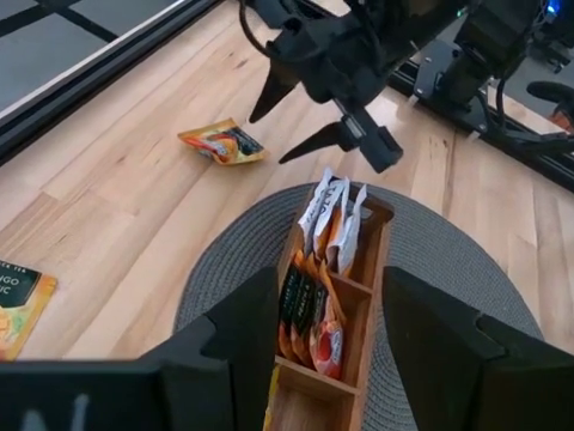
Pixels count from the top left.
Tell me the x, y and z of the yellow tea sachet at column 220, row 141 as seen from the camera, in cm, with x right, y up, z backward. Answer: (-7.6, 7.6, -38.3)
